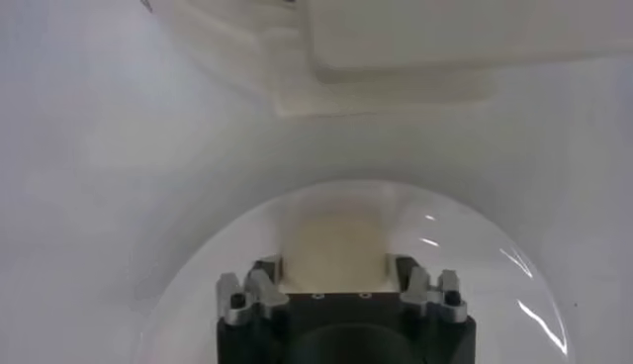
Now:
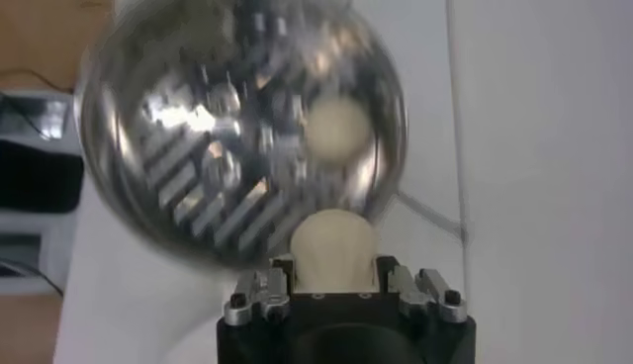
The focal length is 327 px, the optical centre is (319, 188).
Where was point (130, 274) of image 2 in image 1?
[107, 164]
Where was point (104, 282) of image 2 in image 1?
[63, 179]
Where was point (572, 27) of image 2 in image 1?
out of view
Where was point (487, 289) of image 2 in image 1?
out of view
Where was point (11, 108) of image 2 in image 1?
out of view
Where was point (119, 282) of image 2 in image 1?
[90, 179]
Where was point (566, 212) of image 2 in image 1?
out of view
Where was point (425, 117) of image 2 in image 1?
out of view
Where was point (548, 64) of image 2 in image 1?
out of view
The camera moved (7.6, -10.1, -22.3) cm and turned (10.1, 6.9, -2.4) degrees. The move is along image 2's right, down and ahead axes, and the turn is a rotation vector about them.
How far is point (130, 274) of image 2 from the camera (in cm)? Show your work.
Same point in image 1: (107, 164)
Lens distortion: small
Without the rotation = (107, 164) rotated by (-10.1, -6.9, 2.4) degrees = (46, 212)
Shift in x = 46 − 130 = -84 px
Pixels from centre = 46 − 319 = -273 px
Depth = (focal length × move right − pixels from centre × move ahead) ÷ shift = (327 × 7.6 − (-273) × (-22.3)) ÷ (-84) = (2485.2 − 6087.9) ÷ (-84) = -3602.7 ÷ (-84) = 42.9 cm
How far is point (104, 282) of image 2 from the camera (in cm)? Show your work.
Same point in image 1: (63, 179)
Lens distortion: small
Without the rotation = (63, 179) rotated by (-10.1, -6.9, 2.4) degrees = (-11, 226)
Shift in x = -11 − 104 = -115 px
Pixels from centre = -11 − 319 = -330 px
Depth = (focal length × move right − pixels from centre × move ahead) ÷ shift = (327 × 7.6 − (-330) × (-22.3)) ÷ (-115) = (2485.2 − 7359) ÷ (-115) = -4873.8 ÷ (-115) = 42.4 cm
